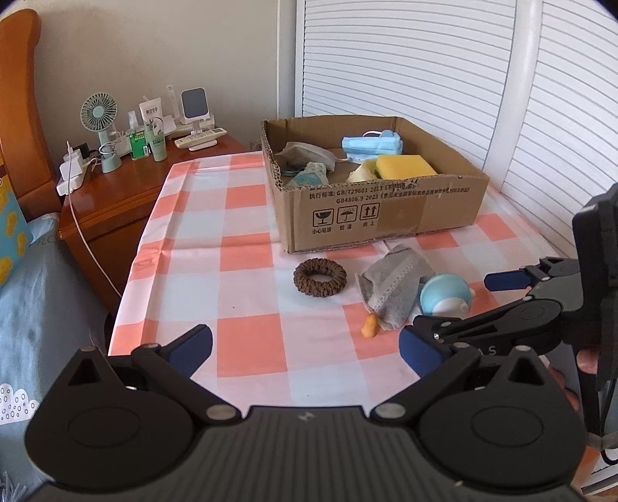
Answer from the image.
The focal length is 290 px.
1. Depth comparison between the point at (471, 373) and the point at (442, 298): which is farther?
point at (442, 298)
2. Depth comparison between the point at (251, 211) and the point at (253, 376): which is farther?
point at (251, 211)
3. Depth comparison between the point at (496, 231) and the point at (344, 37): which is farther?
point at (344, 37)
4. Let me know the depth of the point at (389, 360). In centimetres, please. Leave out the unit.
21.4
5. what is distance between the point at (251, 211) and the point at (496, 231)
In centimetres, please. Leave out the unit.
33.4
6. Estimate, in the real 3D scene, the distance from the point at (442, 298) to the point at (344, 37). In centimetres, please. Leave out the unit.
79.6
